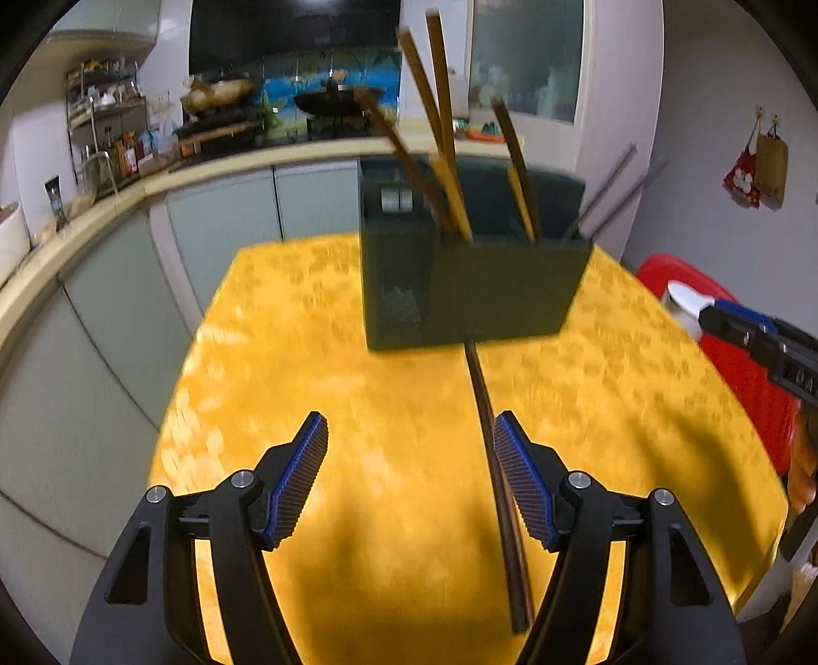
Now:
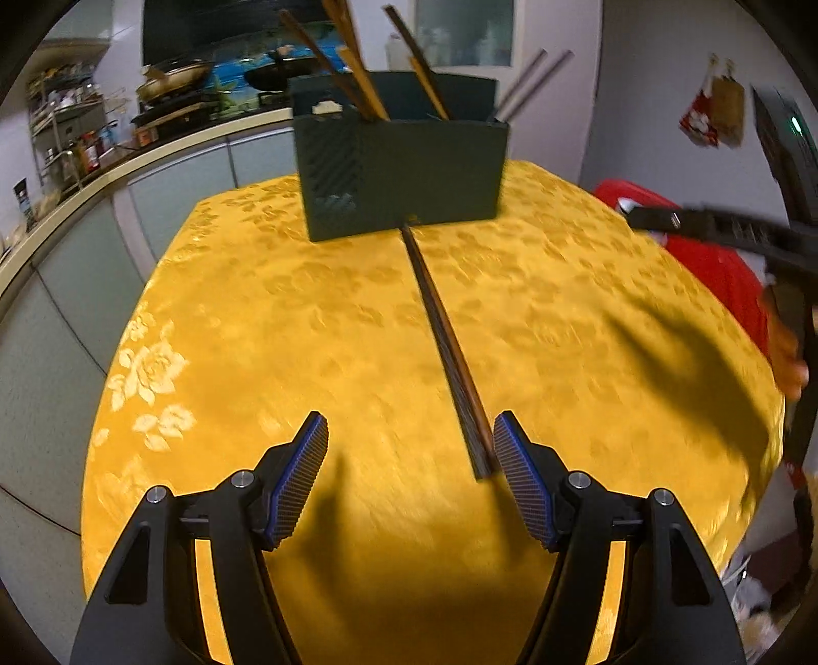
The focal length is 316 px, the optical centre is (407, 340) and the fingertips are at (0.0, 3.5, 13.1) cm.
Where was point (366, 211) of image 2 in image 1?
[432, 328]
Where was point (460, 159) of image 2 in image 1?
[539, 282]
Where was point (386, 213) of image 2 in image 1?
[453, 331]
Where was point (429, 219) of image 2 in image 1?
[494, 335]
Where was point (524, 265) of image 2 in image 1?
[582, 406]
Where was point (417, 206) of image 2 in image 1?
[485, 324]
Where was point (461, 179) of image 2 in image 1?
[535, 301]
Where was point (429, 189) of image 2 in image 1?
[501, 310]
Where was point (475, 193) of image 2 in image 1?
[545, 313]
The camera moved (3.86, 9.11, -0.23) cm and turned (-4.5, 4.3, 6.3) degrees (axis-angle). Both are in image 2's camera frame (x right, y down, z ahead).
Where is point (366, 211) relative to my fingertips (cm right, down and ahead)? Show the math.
Match in image 1: (432, 328)
Lens distortion: too large to triangulate
Depth by eye ≈ 28.3 cm
Right of the camera ≈ -4.0 cm
Down from the camera ≈ -12.4 cm
From the fingertips = (right, down, depth) − fingertips = (-4.0, -12.4, 28.3) − (0.0, 3.5, 13.1) = (-4.0, -15.9, 15.2) cm
If I closed now, would that point be between the fingertips? no
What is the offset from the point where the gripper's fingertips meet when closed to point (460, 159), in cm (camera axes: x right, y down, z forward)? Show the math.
Match in image 1: (539, 282)
Lens distortion: too large to triangulate
Depth by eye ≈ 26.6 cm
Right of the camera ≈ 5.1 cm
Down from the camera ≈ -17.4 cm
From the fingertips = (right, down, depth) − fingertips = (5.1, -17.4, 26.6) − (0.0, 3.5, 13.1) = (5.1, -20.9, 13.5) cm
If I closed now, would that point be between the fingertips? no
